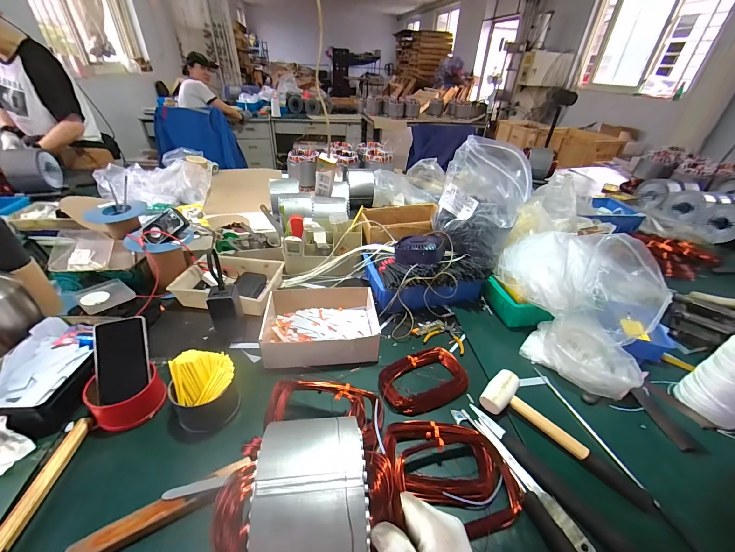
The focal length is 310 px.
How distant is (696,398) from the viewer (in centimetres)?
60.4

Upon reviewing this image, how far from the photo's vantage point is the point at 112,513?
43.3 cm

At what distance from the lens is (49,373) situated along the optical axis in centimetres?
56.1

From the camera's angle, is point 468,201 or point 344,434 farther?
point 468,201

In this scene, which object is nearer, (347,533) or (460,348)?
(347,533)

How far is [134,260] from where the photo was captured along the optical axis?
0.836 metres

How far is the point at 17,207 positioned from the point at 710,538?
75.35 inches

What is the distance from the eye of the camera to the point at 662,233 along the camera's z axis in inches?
49.30

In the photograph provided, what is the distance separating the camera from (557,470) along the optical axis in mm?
494

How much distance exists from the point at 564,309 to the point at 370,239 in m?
0.529

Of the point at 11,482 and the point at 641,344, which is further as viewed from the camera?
the point at 641,344

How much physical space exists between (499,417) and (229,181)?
62.14 inches

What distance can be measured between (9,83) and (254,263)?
1542 mm

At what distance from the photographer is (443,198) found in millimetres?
832

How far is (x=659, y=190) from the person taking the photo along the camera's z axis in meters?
1.601

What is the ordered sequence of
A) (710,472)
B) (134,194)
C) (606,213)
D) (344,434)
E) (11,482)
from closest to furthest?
(344,434) < (11,482) < (710,472) < (134,194) < (606,213)

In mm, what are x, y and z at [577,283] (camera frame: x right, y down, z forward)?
(405, 15, 597)

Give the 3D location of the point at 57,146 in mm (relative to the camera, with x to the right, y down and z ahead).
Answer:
(-1411, -587, 1407)

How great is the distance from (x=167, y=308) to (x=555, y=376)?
944 millimetres

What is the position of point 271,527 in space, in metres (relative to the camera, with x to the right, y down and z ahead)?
(-0.084, 0.221, 0.272)

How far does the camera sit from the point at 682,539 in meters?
0.435

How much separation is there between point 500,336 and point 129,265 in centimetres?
98.9

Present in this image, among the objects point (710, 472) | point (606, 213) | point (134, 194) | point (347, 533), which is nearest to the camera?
point (347, 533)
